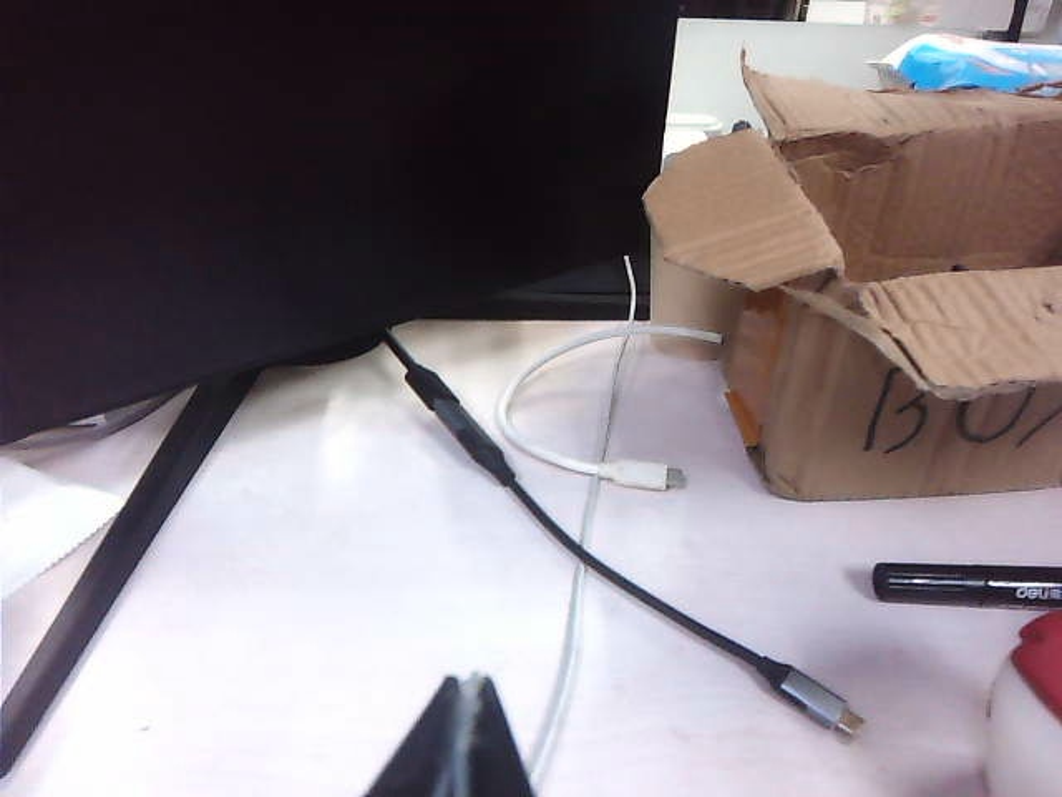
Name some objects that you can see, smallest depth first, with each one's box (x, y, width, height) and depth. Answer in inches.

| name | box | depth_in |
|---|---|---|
| cardboard box | [645, 68, 417, 432] | 9.4 |
| black usb-c cable | [383, 332, 480, 405] | 9.9 |
| black monitor | [0, 0, 677, 442] | 11.4 |
| black marker pen | [873, 563, 189, 46] | 11.6 |
| white usb cable | [496, 324, 226, 166] | 13.9 |
| blue wipes package | [874, 35, 188, 61] | 18.0 |

